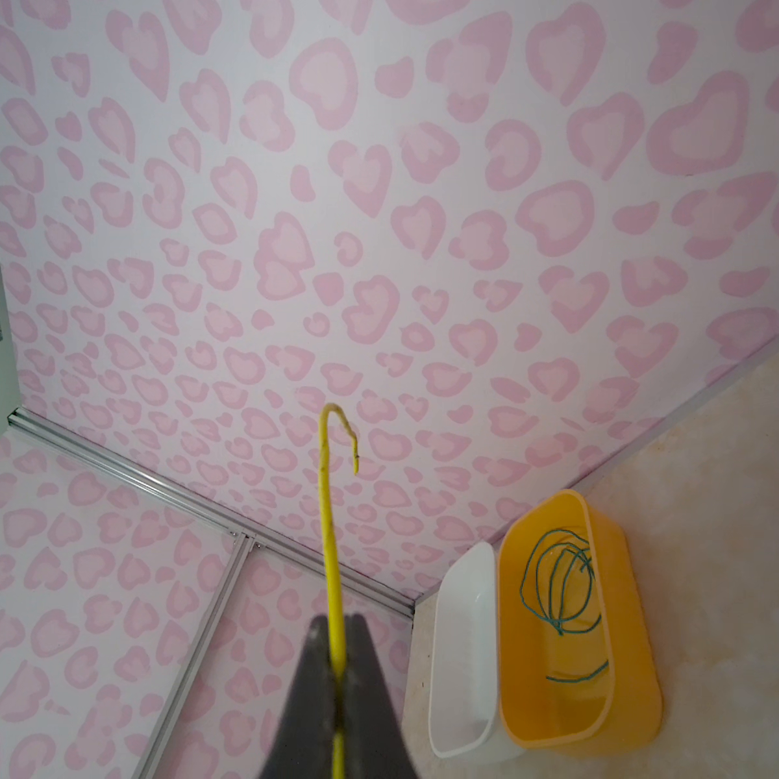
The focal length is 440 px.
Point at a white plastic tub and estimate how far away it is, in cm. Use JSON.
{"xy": [457, 631], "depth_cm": 68.5}
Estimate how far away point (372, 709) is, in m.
0.067
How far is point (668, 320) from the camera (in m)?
0.471
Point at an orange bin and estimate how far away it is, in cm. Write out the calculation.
Pixel: (556, 720)
Opposite edges: (498, 642), (641, 610)
Size in pixels = sqrt((641 - 498)**2 + (642 - 610)**2) = 147 px
Physical size ~ 16.6 cm
Distance from the camera = focal length * physical size / size in pixels = 440 * 16.6 / 147 = 49.7 cm
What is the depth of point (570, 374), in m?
0.545
